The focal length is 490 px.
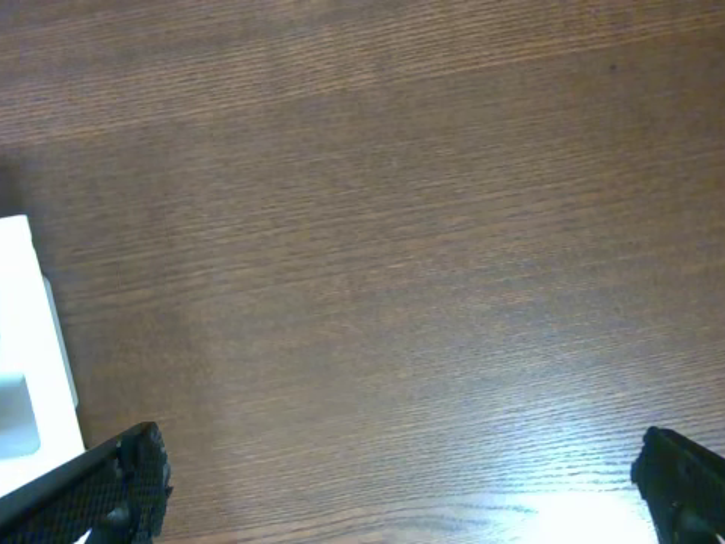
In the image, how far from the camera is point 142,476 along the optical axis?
89 mm

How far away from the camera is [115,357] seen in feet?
0.987

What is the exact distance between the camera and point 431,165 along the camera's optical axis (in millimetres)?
289

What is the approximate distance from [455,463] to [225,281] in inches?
6.95

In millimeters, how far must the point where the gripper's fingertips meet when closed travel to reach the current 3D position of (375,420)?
210

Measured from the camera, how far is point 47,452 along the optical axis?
25.8cm

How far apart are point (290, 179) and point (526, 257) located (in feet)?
0.486

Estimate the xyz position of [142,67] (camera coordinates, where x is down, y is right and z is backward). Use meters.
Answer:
(-0.119, -0.126, -0.293)

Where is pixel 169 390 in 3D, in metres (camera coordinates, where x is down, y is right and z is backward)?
(0.071, -0.114, -0.301)

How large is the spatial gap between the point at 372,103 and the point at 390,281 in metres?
0.106

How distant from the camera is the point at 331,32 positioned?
288 mm

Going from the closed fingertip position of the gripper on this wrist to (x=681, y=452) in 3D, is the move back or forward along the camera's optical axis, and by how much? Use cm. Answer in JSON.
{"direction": "back", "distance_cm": 1.7}

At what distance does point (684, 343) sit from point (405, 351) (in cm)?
17.4

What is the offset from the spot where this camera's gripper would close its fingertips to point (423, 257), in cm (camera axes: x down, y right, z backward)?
(-4.3, 2.9, -19.7)

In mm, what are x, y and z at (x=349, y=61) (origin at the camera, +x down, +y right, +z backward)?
(-124, -7, -288)

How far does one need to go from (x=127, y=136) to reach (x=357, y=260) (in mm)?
151

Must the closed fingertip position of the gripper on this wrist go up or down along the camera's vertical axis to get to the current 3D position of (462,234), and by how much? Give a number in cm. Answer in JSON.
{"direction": "up", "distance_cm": 5.7}

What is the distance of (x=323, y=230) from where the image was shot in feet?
0.961

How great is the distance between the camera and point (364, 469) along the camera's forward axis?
11.75 inches

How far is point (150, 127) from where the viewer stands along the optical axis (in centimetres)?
29.4

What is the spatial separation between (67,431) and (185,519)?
9.4cm

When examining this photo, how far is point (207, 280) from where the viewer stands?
0.297 meters
